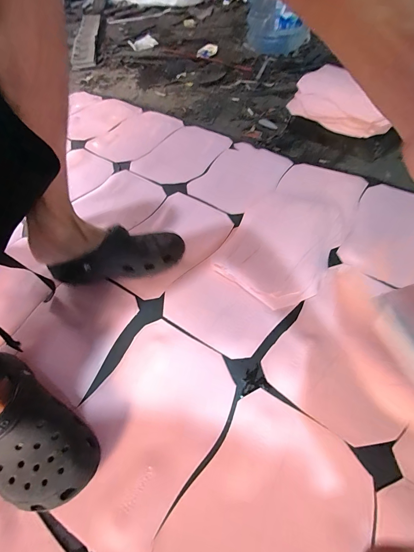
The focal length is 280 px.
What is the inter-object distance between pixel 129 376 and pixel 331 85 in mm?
818

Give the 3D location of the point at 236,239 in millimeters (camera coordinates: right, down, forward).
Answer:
(60, -74, 562)

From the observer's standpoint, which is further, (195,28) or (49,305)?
(195,28)

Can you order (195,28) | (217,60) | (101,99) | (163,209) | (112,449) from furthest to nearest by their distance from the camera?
(195,28)
(217,60)
(101,99)
(163,209)
(112,449)

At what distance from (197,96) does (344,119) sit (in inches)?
23.04

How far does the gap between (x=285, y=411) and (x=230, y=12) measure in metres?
2.274

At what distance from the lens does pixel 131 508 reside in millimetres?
328

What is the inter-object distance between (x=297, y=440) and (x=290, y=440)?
0.39 inches

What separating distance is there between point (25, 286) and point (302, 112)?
2.614 feet

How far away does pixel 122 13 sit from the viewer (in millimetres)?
1683

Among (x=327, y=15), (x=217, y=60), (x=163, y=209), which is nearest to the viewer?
(x=327, y=15)

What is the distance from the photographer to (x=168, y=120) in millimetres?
883

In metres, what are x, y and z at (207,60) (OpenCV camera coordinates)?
(0.003, -0.925, 1.186)

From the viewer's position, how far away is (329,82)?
705 mm

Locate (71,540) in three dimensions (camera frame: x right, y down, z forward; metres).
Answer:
(-0.155, 0.302, 0.316)

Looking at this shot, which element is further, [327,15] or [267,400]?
[267,400]

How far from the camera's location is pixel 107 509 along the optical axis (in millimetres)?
329

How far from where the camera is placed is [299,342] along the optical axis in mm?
431

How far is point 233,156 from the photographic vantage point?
30.91 inches

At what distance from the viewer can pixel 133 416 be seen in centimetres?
39.0

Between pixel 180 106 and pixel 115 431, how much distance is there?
1030 millimetres

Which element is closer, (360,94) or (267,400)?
(267,400)

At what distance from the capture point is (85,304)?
50.3 cm
